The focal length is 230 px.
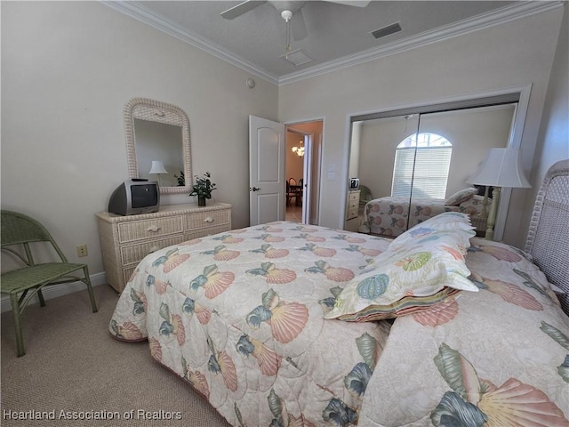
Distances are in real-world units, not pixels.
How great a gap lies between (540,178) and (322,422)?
249 centimetres

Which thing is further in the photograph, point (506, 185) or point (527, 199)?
point (527, 199)

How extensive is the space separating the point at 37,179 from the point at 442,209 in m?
4.08

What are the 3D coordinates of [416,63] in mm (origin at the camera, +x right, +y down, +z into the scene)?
(1538, -1746, 2703)

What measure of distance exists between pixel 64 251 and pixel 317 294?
244 cm

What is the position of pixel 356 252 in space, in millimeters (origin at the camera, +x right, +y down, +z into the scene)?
(458, 244, 1465)

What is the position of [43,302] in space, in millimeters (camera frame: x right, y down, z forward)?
(-2051, 759, 1971)

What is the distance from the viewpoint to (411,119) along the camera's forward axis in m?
2.90

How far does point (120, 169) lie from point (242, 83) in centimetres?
205

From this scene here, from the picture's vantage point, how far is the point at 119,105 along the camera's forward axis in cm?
229

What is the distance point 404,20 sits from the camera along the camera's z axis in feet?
7.68

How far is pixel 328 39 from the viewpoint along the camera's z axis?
8.78 feet

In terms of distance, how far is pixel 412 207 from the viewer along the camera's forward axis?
3023 mm

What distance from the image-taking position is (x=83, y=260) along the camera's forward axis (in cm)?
224

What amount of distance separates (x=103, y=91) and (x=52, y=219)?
49.3 inches

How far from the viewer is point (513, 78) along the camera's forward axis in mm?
2244

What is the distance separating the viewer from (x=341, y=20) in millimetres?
2348

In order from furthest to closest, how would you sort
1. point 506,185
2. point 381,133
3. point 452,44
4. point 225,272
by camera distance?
point 381,133
point 452,44
point 506,185
point 225,272

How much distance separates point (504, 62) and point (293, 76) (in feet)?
8.29

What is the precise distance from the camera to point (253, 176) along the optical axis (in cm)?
353

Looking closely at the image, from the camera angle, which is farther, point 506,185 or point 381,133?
point 381,133

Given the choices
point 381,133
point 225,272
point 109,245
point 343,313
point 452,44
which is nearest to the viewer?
point 343,313

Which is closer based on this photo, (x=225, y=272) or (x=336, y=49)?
(x=225, y=272)
